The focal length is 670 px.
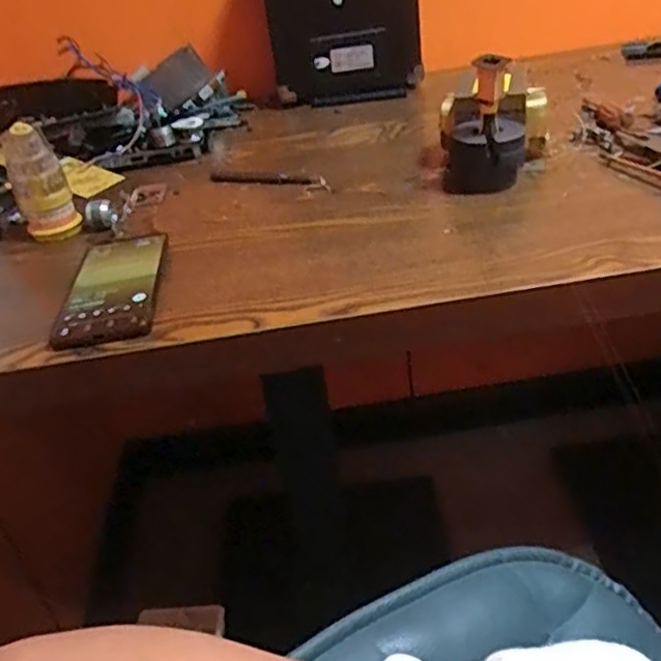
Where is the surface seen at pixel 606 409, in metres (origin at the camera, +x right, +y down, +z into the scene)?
(0.546, 0.157, 1.330)

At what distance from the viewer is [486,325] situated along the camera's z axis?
136.8 centimetres

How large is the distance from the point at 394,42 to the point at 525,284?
51.8 cm

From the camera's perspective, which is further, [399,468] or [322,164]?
[399,468]

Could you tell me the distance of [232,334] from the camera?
1.600 ft

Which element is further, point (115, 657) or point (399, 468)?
point (399, 468)

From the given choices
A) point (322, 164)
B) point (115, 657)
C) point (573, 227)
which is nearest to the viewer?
point (115, 657)

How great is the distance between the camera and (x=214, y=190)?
68.5 centimetres

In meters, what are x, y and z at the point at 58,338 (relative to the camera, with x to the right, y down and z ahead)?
(-0.197, 0.006, 0.487)

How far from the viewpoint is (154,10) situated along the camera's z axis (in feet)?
4.299

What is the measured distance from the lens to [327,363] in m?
1.294

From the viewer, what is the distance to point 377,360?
1.322 m

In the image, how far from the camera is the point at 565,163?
0.652 m

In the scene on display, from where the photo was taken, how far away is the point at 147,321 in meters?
0.502

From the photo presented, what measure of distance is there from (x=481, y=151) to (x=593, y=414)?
35.68 inches

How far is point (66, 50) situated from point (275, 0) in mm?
263

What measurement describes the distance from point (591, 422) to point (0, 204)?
44.68 inches

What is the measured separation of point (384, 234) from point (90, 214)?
0.285 meters

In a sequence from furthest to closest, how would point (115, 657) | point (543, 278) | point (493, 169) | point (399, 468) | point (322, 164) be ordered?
point (399, 468), point (322, 164), point (493, 169), point (543, 278), point (115, 657)

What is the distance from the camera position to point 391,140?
2.500ft

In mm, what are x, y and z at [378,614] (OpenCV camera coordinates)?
(31, 185, 437)

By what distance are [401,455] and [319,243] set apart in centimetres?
90.9
